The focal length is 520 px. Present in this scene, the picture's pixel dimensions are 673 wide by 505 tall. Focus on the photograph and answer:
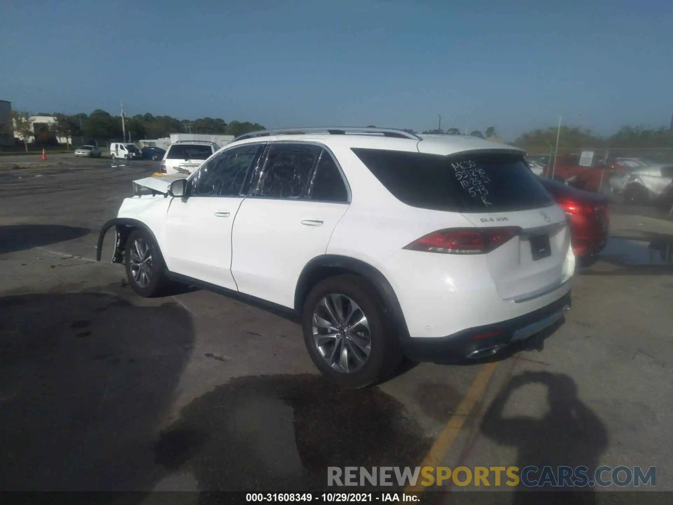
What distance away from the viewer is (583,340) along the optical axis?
5.05 m

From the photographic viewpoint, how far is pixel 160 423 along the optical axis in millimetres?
3498

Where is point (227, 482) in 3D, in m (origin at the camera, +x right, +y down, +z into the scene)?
(-0.62, 1.30, 2.93)

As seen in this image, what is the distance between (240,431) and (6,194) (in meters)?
18.4

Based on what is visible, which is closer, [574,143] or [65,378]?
[65,378]

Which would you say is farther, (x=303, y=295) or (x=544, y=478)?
(x=303, y=295)

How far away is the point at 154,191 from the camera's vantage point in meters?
6.52

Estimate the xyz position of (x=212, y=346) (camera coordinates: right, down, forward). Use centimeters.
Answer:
(-114, 86, 477)

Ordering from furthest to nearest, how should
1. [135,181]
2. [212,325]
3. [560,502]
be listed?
[135,181] → [212,325] → [560,502]

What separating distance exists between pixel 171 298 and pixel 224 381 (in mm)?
2317

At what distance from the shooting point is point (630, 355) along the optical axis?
4746 mm

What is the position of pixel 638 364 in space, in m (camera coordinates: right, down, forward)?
(2.65, 0.98, 4.55)

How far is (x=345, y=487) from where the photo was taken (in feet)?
9.67

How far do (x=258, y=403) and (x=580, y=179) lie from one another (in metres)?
18.0

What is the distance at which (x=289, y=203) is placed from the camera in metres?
4.29

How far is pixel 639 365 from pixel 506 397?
1487mm

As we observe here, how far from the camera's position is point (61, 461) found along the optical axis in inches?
121

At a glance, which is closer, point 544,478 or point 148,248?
point 544,478

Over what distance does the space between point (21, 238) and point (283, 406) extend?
26.8 feet

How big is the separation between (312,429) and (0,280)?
215 inches

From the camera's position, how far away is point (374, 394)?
394 centimetres

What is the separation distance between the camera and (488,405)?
381 centimetres

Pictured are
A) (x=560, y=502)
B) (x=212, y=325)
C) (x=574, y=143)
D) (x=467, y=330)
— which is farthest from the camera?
(x=574, y=143)
